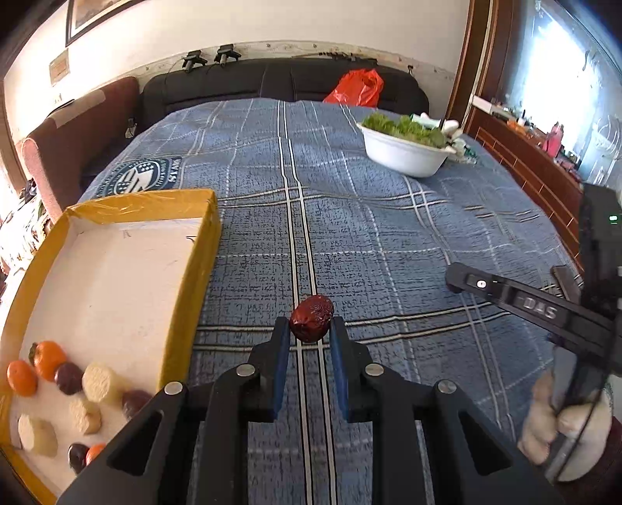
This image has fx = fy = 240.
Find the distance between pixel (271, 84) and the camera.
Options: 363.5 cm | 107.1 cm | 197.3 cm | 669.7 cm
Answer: 107.1 cm
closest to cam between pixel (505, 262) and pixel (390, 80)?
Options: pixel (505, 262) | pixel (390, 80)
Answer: pixel (505, 262)
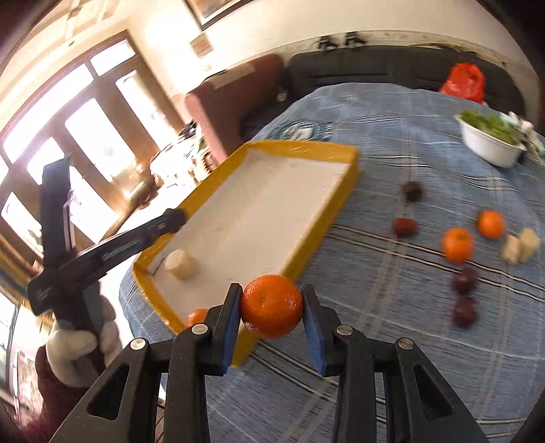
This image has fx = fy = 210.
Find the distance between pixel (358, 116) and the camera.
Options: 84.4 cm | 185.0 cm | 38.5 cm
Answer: 38.5 cm
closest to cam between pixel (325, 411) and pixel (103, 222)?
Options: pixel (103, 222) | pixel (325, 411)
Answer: pixel (325, 411)
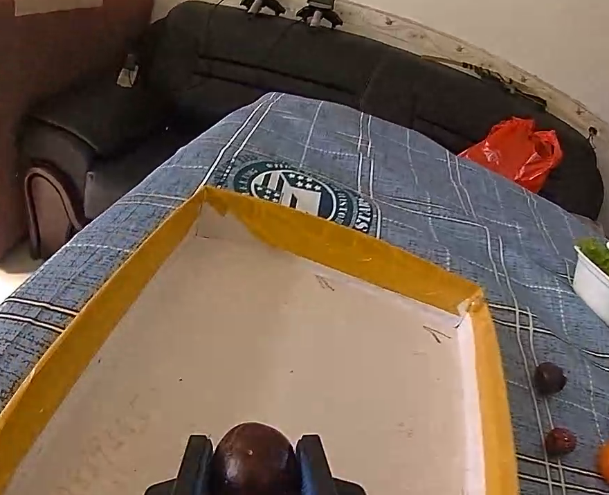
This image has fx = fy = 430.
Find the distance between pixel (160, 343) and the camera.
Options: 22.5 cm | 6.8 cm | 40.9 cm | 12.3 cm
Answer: 22.5 cm
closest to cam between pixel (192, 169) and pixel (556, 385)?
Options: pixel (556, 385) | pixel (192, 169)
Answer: pixel (556, 385)
